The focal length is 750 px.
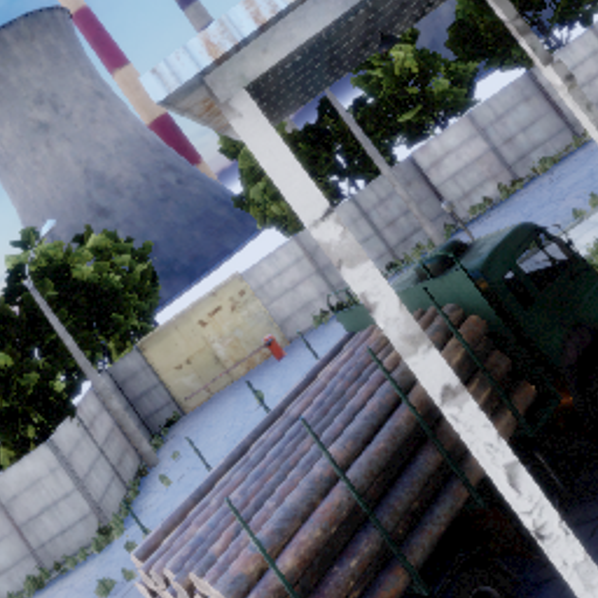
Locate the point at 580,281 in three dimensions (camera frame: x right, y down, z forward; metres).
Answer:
(4.62, -0.44, 13.72)

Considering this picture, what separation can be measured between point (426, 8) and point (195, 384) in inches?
838

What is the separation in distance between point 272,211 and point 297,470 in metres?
31.8

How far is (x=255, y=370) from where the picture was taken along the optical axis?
34.0m

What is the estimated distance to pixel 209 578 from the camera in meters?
9.37

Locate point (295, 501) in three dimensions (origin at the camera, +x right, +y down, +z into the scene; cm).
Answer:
(-14, 236, 974)

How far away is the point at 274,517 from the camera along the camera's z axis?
9618 millimetres

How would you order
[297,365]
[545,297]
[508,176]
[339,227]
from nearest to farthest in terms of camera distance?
[339,227] → [545,297] → [297,365] → [508,176]

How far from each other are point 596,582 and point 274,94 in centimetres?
1036

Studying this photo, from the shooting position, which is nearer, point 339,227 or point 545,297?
point 339,227

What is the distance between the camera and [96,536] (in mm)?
26641

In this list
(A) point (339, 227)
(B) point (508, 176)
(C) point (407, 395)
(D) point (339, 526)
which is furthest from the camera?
(B) point (508, 176)

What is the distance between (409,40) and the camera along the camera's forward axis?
35.4m

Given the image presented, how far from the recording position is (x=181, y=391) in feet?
114

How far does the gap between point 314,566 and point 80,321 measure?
81.1 ft

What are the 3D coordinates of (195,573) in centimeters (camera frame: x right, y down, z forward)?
(-135, 323, 965)

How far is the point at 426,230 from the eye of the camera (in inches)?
1284

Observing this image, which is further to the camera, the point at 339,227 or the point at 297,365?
the point at 297,365

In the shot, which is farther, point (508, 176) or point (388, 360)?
point (508, 176)

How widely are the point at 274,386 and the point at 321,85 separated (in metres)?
14.3

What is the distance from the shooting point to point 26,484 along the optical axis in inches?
1033

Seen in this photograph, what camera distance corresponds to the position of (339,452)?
33.6 feet

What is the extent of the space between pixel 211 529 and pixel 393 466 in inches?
101
